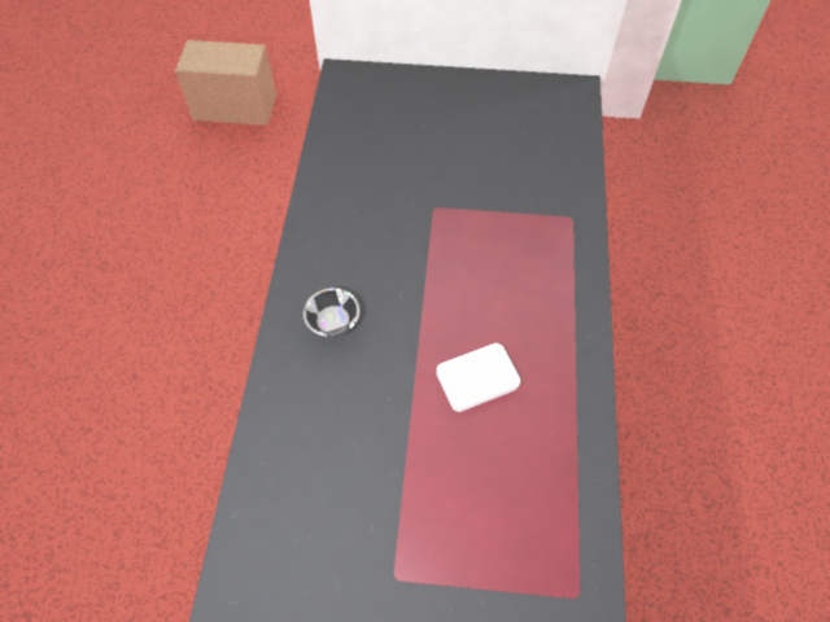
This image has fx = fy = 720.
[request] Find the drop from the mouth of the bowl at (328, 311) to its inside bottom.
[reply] 3 cm.
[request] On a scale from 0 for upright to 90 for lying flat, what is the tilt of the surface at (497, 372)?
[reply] 90°.
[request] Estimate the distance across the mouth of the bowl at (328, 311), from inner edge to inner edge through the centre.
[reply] 8 cm.
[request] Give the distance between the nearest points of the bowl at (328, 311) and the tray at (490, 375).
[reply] 14 cm.
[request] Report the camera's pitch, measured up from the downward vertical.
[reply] 31°.
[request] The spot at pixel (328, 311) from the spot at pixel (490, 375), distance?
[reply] 27 cm.
